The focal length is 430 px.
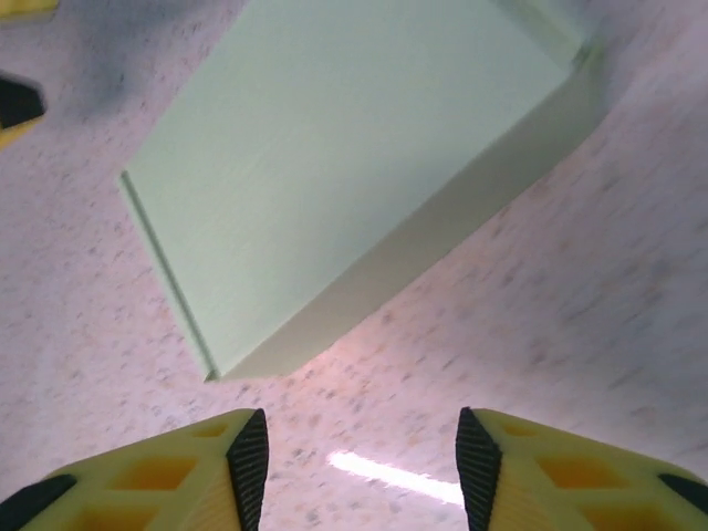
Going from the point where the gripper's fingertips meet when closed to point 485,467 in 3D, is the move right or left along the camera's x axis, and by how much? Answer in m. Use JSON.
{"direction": "right", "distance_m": 0.021}

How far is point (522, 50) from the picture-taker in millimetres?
107

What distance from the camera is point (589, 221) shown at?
5.25 inches

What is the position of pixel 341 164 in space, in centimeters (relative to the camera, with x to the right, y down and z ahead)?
(-0.4, -3.2, 13.0)

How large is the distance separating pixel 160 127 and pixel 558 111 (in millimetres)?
144

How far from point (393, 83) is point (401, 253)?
5.0 centimetres

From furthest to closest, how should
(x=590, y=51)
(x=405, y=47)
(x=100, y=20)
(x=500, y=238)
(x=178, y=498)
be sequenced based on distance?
(x=100, y=20)
(x=500, y=238)
(x=405, y=47)
(x=590, y=51)
(x=178, y=498)

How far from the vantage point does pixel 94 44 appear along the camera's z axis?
0.891 feet

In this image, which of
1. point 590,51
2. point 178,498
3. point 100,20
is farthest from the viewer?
point 100,20

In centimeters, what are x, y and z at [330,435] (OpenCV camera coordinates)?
(-1.0, 6.6, 17.3)

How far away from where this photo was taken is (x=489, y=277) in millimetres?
147

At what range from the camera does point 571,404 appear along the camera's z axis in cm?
13.3

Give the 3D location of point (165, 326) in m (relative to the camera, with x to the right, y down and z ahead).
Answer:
(-0.099, 0.029, 0.223)

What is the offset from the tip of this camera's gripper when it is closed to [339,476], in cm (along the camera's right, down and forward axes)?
(-0.8, 4.7, 7.7)

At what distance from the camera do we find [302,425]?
0.179 m

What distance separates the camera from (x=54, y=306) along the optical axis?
27.5cm

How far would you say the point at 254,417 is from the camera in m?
0.085

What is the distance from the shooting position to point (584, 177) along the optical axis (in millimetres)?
135

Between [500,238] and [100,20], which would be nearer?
[500,238]

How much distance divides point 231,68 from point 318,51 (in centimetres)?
3.7

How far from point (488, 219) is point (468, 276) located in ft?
0.067

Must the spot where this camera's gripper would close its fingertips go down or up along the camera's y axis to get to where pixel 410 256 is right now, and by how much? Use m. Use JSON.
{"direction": "up", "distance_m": 0.039}

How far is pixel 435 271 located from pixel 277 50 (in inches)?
3.67

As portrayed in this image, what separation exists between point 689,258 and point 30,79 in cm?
40.2

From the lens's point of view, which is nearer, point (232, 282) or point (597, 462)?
point (597, 462)

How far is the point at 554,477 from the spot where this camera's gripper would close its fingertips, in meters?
0.039

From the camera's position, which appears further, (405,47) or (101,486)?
(405,47)
